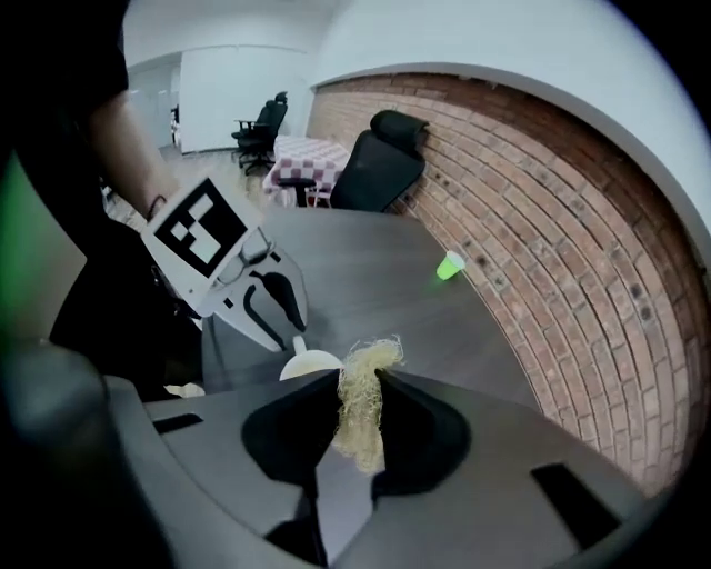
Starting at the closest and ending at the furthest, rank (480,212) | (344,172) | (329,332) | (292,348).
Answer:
(292,348)
(329,332)
(480,212)
(344,172)

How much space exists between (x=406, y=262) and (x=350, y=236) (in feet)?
0.663

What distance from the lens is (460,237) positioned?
2.043ft

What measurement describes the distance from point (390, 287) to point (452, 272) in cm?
24.5

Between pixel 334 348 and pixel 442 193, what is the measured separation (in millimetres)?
769

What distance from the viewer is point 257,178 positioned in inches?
76.94

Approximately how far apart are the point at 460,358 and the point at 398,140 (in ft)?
3.115

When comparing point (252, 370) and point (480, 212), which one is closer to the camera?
point (252, 370)

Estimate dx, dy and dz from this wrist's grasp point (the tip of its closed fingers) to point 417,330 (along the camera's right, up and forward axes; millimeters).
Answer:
(154, -54, 292)

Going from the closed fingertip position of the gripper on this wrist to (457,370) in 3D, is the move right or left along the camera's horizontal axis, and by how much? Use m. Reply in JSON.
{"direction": "right", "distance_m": 0.256}

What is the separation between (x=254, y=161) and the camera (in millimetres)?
2089

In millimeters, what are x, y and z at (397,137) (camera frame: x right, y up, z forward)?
(191, 736, 649)

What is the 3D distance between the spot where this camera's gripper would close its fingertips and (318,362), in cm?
12.5

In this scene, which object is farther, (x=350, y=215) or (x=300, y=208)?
(x=350, y=215)

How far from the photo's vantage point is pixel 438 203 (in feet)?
2.245

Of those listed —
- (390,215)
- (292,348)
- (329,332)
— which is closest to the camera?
(292,348)

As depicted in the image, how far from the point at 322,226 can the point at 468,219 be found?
565 mm

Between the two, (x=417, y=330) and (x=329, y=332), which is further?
(x=417, y=330)

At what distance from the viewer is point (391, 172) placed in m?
0.738

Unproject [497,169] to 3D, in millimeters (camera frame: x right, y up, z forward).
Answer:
(502, 428, 428)

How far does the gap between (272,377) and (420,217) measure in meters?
0.869

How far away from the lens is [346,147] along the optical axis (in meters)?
1.316

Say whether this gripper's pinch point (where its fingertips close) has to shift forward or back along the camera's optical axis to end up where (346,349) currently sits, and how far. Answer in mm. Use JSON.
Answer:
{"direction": "forward", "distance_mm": 217}

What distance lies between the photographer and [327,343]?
0.318 m

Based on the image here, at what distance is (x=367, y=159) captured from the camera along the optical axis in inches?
32.48

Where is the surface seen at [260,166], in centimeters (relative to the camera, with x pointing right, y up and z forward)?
(-158.6, 197.7, 215.5)

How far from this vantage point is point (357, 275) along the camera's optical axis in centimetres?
44.3
